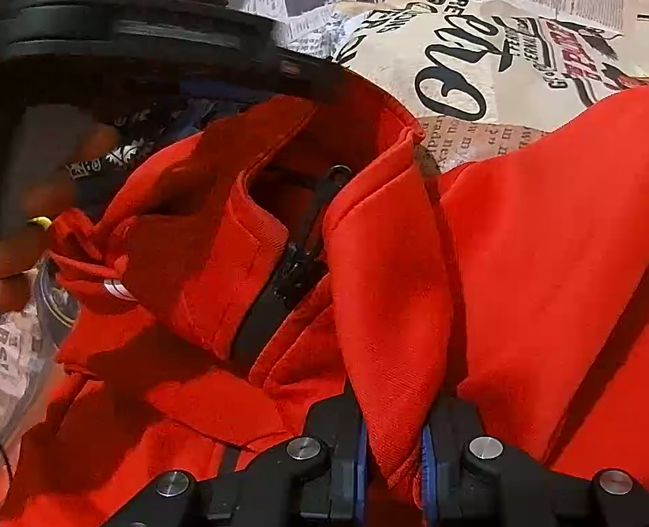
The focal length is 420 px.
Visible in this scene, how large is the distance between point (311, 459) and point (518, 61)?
0.293 m

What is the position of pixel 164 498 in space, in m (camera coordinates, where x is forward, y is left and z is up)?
(0.065, 0.031, -0.042)

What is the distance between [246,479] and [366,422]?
1.19 inches

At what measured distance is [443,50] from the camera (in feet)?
0.919

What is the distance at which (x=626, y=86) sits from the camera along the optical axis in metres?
0.287

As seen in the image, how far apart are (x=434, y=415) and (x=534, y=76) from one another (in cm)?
24.7

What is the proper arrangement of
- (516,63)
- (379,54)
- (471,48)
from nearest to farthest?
(516,63) → (471,48) → (379,54)

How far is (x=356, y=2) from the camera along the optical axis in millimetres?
466

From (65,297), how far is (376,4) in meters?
0.532

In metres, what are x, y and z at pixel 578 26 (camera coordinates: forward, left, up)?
(0.378, -0.293, 0.289)

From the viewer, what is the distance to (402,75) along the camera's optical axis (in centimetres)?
28.6

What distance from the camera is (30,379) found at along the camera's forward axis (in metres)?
0.426

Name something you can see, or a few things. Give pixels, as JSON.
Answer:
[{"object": "red zip-up jacket", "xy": [590, 249]}, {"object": "blanket", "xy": [535, 17]}]

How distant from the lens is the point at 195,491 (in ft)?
0.225

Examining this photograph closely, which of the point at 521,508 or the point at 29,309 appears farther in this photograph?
the point at 29,309

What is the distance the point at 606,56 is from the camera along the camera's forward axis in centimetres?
33.0

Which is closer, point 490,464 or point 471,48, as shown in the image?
point 490,464

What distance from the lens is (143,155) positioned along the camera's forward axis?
302 millimetres
